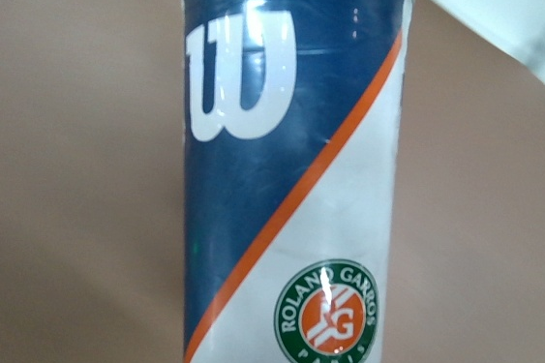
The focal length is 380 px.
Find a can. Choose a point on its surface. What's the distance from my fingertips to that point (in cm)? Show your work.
Where the fingertips would meet: pixel (287, 358), depth ≈ 16.4 cm
Can: pixel (295, 70), depth ≈ 9.4 cm
Ahead = object depth - fingertip depth = 9.4 - 16.4 = -7.0 cm
Right of the fingertips ≈ 0.7 cm
Down from the fingertips ≈ -9.8 cm
Total distance = √(ahead² + right² + down²) = √((-7.0)² + 0.7² + (-9.8)²) = 12.1 cm
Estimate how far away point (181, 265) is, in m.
0.372
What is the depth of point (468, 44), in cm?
37.5
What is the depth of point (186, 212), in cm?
11.2
